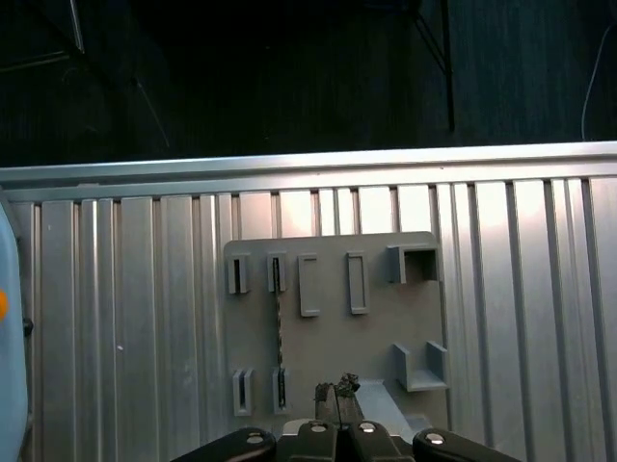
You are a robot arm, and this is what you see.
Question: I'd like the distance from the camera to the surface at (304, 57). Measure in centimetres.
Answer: about 123.7cm

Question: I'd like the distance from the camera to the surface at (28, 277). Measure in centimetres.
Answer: about 37.3cm

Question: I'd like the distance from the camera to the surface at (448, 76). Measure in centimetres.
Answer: about 113.9cm

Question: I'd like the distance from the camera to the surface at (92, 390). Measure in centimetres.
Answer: about 36.8cm

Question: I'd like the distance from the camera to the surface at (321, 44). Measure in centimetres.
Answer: about 124.2cm

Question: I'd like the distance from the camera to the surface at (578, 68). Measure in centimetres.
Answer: about 126.0cm

